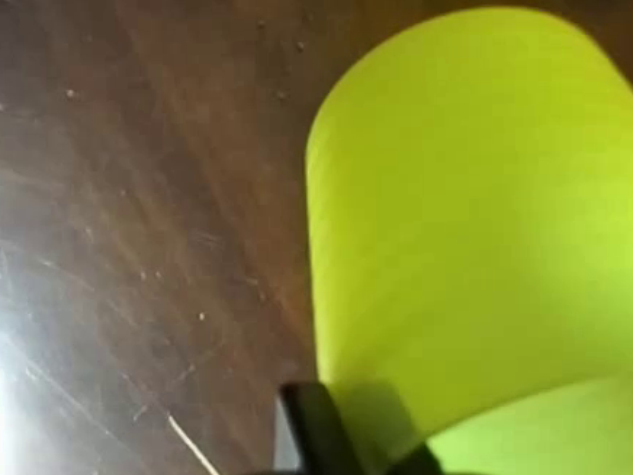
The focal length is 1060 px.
**Question:** What's the depth to the surface at [64, 331], in m?
**Answer:** 0.276 m.

**Question:** What's the depth to the surface at [134, 60], in m?
**Answer:** 0.221 m.

**Question:** What's the depth to the surface at [564, 289], in m?
**Answer:** 0.149 m.

**Question:** What's the depth to the surface at [3, 90], in m?
**Answer:** 0.222 m.

**Question:** What's the depth to the surface at [89, 407], in m?
**Answer:** 0.299 m.

